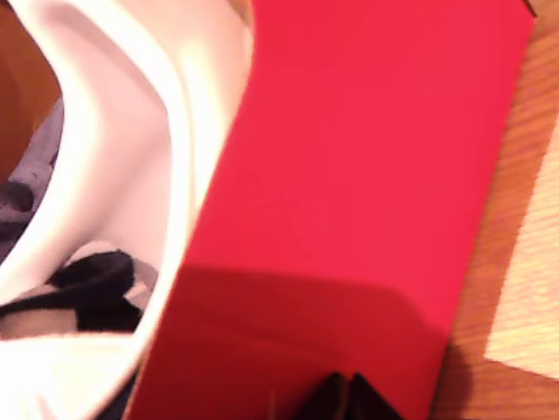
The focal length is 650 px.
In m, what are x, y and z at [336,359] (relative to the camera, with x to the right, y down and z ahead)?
(0.011, 0.030, 0.129)

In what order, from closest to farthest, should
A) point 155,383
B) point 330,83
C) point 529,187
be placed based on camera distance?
point 155,383, point 330,83, point 529,187

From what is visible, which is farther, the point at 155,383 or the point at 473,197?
the point at 473,197

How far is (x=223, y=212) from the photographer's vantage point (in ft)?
0.354

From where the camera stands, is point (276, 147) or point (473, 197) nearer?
point (276, 147)

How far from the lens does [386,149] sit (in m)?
0.137

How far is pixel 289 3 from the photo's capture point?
0.381 ft

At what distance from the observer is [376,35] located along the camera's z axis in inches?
5.20

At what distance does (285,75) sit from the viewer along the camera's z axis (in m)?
0.116

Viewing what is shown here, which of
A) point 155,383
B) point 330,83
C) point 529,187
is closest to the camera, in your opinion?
point 155,383

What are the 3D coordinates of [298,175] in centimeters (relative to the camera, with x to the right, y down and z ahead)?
(0.3, -0.6, 11.9)

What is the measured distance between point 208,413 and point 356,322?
1.58 inches

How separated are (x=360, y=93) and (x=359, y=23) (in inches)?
0.52

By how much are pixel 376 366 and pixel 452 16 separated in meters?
0.082

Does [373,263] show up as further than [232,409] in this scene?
Yes

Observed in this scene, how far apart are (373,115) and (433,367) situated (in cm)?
6.8

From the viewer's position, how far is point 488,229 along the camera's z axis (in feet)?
0.556

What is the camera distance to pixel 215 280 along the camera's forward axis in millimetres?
107

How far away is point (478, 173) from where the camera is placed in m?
0.168

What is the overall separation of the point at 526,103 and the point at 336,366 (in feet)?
0.308

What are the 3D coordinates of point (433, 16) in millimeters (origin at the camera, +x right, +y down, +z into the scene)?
(35, -43, 146)

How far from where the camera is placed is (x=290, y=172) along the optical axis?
0.117 meters

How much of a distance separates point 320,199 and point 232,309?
0.028 m
